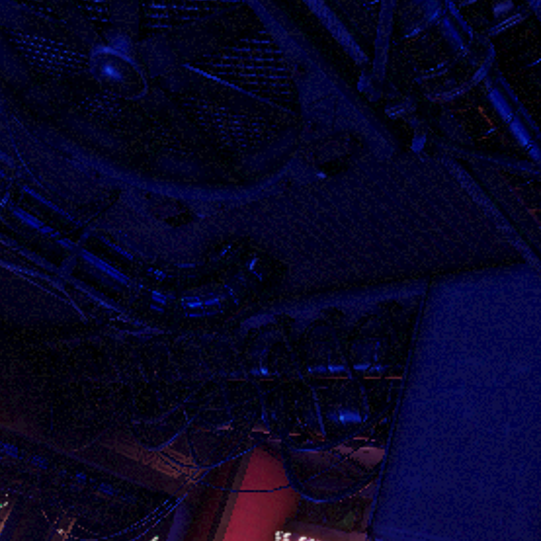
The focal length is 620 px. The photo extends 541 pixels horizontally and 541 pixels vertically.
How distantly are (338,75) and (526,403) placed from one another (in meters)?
5.41

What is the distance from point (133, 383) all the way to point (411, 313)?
1167 cm

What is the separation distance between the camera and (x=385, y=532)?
9245 mm

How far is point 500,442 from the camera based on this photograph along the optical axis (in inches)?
342

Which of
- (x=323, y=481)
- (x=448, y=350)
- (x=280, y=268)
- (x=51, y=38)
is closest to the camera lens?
(x=51, y=38)

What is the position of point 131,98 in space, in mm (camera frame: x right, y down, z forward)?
(-1696, -2127, 7889)

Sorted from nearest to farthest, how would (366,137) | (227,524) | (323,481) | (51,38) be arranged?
(366,137) < (51,38) < (227,524) < (323,481)

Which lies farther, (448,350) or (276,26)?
(448,350)

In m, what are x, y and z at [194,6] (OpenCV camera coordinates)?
(-0.81, -2.87, 6.92)

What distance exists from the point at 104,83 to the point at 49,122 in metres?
2.27

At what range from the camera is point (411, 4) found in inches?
121

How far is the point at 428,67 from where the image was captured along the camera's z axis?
3.32 meters

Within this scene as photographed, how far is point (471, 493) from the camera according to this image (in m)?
8.58

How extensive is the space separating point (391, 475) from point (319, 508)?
21932 millimetres

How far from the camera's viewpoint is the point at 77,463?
93.7ft

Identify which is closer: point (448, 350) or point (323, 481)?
point (448, 350)

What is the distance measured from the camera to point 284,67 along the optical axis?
7.32 m

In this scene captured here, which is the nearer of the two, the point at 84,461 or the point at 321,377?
the point at 321,377

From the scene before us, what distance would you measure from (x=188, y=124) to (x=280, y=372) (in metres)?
8.27

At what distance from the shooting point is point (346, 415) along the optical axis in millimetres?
14229

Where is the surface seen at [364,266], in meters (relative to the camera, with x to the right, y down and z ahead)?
(1.83, -0.07, 11.91)

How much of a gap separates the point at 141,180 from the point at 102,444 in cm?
1956

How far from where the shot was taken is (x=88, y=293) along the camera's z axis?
33.1 ft
